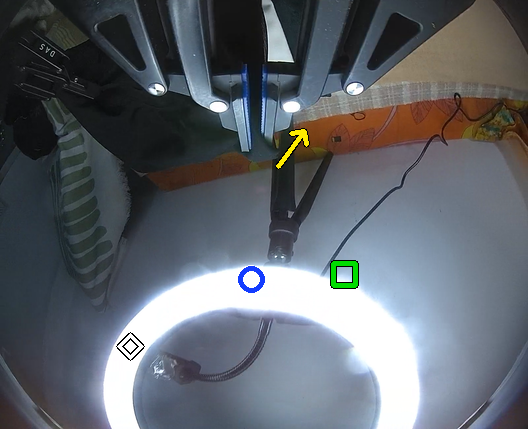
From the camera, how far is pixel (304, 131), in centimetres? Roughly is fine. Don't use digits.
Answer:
thirty centimetres
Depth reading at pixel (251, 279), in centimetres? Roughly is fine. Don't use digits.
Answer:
seventeen centimetres
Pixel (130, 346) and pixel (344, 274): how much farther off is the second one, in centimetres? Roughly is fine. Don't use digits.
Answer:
eight centimetres
